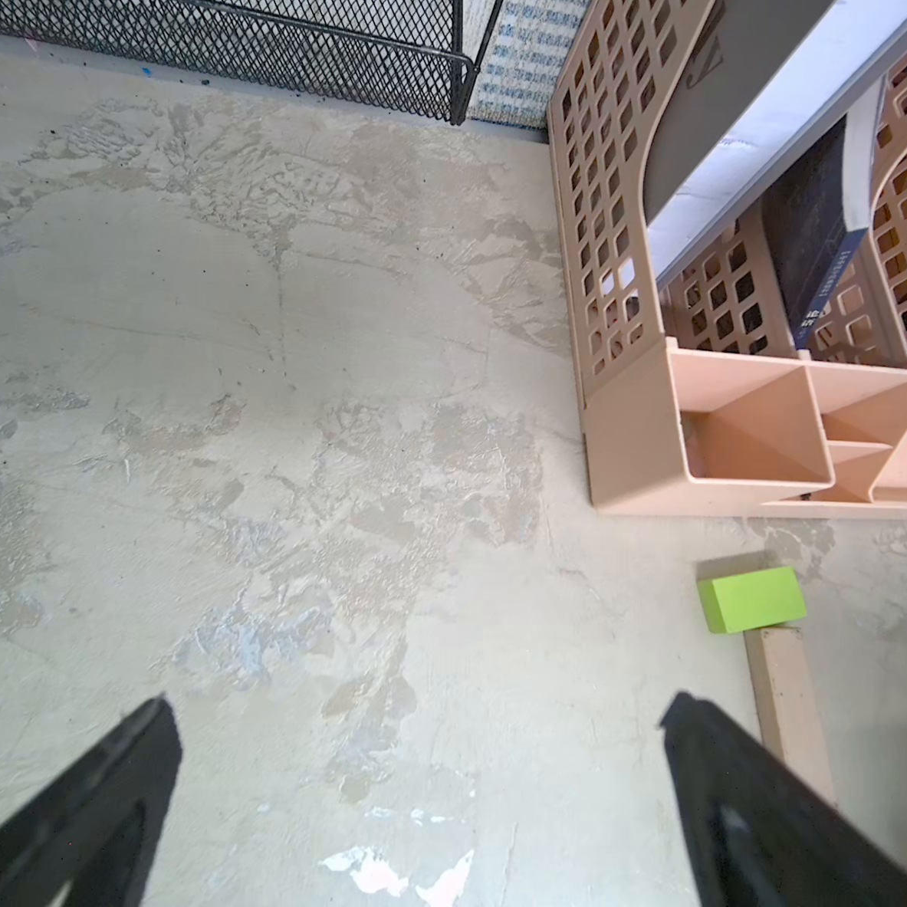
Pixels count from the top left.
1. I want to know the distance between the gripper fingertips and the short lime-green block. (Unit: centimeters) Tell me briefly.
I estimate 28.8 centimetres.
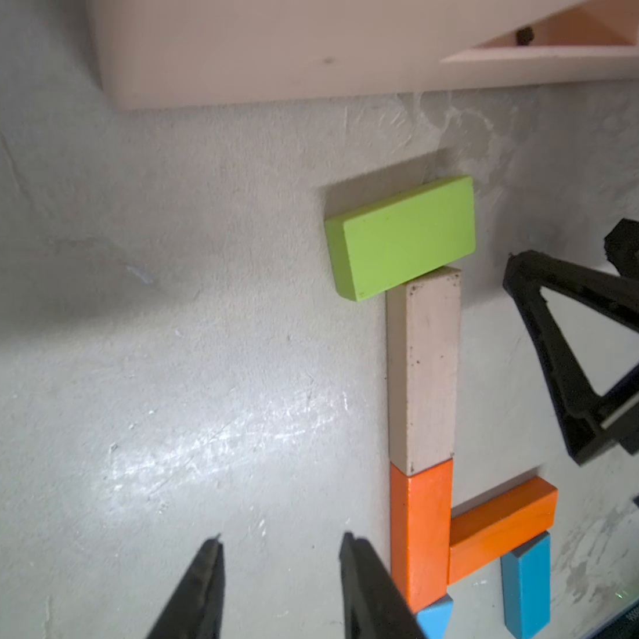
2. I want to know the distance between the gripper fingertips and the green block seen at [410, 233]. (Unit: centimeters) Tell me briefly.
I estimate 10.9 centimetres.
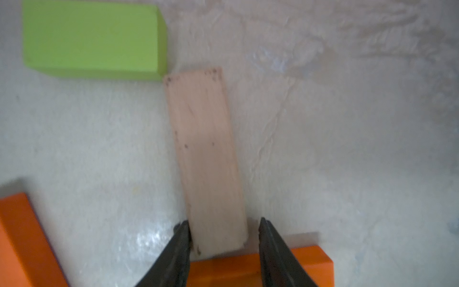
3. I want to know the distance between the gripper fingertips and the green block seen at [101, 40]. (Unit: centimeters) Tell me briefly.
I estimate 11.5 centimetres.
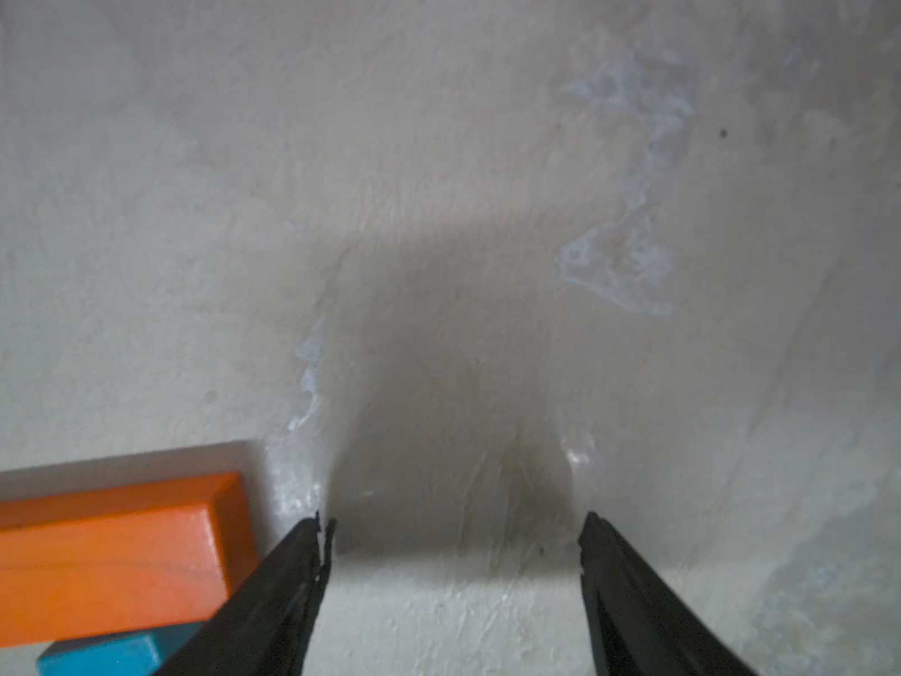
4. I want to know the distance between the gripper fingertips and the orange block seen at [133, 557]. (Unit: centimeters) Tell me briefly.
I estimate 7.6 centimetres.
